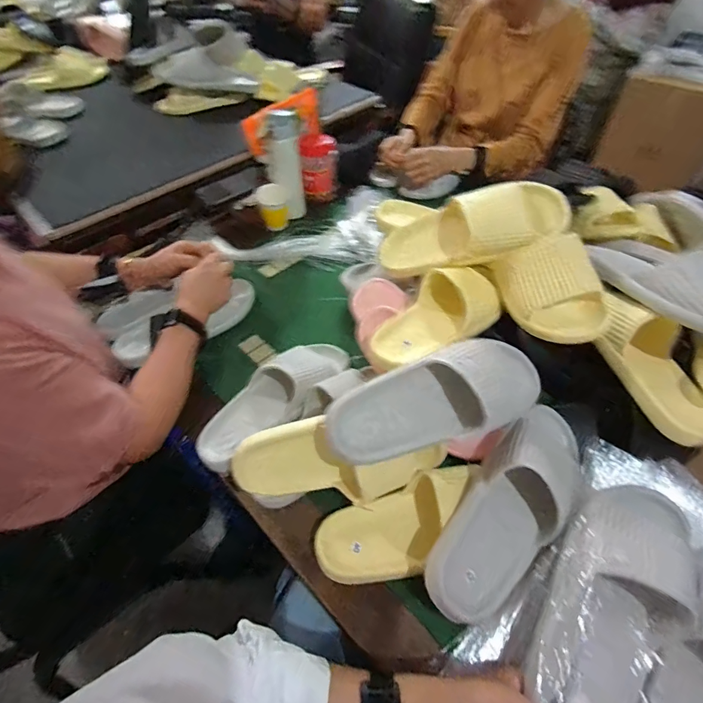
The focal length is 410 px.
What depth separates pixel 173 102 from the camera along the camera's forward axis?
3.498 feet

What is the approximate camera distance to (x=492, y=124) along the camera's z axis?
1.06m

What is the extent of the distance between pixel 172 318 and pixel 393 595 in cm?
49.6

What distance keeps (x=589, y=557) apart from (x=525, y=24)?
109.2 cm

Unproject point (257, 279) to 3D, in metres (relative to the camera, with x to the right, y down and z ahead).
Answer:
(-0.189, -0.145, 0.825)

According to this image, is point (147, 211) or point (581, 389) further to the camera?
point (147, 211)

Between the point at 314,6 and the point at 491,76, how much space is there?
2.988 feet

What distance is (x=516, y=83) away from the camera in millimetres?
1006

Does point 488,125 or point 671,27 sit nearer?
point 488,125

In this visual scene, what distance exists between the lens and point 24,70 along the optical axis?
120.0 centimetres

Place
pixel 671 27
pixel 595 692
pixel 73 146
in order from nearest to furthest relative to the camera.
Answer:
pixel 595 692
pixel 73 146
pixel 671 27

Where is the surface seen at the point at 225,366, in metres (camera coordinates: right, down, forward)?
(-0.225, 0.027, 0.730)

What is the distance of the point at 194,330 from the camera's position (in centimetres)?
65.2

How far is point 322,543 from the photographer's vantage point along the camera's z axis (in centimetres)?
48.4

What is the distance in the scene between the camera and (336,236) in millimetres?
899

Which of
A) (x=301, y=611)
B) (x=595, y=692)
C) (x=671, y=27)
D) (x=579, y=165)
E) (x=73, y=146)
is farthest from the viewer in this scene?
(x=671, y=27)

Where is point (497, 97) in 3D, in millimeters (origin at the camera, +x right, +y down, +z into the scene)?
(366, -639, 1032)

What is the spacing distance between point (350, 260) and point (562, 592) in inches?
26.07

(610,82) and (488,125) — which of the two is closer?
(488,125)

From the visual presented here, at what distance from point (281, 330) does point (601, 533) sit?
1.804 ft

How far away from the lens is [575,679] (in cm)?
35.6

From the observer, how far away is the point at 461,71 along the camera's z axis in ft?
3.53

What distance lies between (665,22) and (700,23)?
12.0 centimetres
